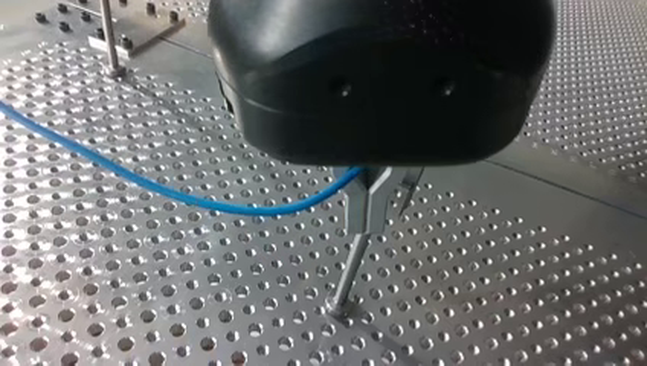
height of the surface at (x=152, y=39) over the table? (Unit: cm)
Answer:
0.0 centimeters
